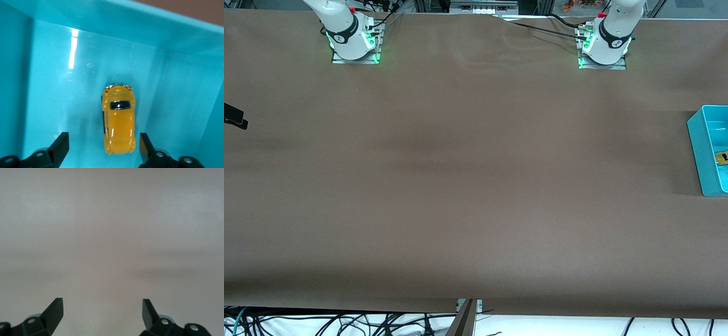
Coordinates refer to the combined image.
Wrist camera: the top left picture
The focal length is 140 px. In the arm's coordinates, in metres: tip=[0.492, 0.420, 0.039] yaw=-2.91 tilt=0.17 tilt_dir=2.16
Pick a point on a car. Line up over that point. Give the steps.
Car: pixel (118, 123)
Spot straight below the gripper: (104, 134)
Gap right in the image ≈ 0.017 m
Gap up in the image ≈ 0.016 m
Image right, in the arm's axes = (cos(yaw), sin(yaw)) = (cos(-2.91), sin(-2.91)) = (-0.973, -0.230)
Image up, in the arm's axes = (-sin(yaw), cos(yaw)) = (0.230, -0.973)
Move = gap right × image right + gap up × image up = 0.017 × (-0.973, -0.230) + 0.016 × (0.230, -0.973) = (-0.013, -0.019) m
New position = tip + move = (0.492, 0.420) + (-0.013, -0.019) = (0.479, 0.401) m
Distance to move = √((-0.013)² + (-0.019)²) = 0.023 m
Lined up to begin with (within 0.02 m)? 0.023 ≥ 0.02, so no
